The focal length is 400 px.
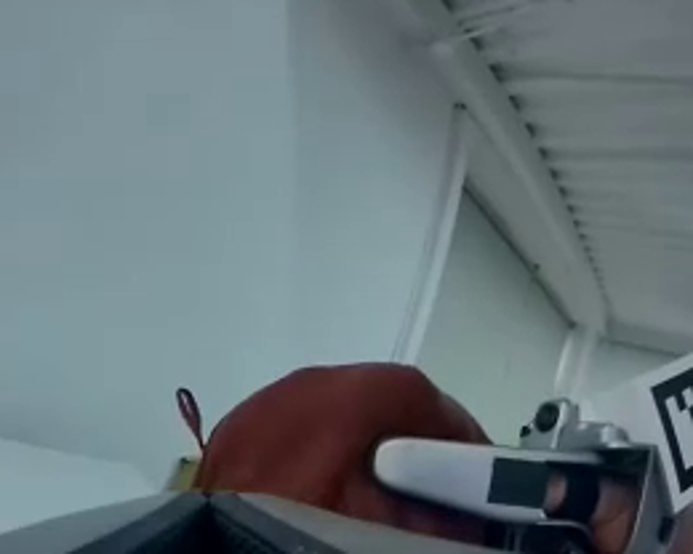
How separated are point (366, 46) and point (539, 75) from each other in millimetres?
950

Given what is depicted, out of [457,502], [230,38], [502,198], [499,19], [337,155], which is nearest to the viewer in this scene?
[457,502]

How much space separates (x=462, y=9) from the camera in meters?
1.588

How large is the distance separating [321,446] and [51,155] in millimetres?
837

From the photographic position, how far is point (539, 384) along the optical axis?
415.5cm

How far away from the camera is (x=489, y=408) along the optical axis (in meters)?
3.163

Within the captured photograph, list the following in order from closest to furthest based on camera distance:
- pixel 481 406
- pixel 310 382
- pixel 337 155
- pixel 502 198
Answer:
pixel 310 382, pixel 337 155, pixel 502 198, pixel 481 406

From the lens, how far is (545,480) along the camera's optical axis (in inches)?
6.52

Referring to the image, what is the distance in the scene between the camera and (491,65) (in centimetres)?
185.9

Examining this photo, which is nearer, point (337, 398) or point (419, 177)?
point (337, 398)

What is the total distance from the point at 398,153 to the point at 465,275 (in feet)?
3.845

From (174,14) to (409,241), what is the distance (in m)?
1.152

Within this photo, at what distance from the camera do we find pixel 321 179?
126.3 cm

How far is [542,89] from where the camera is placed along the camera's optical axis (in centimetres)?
189.0

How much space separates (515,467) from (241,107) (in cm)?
106.1

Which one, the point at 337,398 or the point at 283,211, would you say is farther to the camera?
the point at 283,211

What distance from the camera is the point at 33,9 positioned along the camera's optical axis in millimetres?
599

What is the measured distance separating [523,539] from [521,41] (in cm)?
198.1

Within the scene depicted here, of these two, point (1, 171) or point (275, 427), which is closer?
point (275, 427)

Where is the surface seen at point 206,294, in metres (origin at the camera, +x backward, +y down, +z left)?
(-0.984, 0.043, 0.351)

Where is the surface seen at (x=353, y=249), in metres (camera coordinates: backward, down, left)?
(-1.406, -0.094, -0.024)

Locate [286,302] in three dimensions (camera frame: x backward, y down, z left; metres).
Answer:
(-1.195, 0.075, 0.173)

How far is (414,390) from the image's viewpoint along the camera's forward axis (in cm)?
18.9
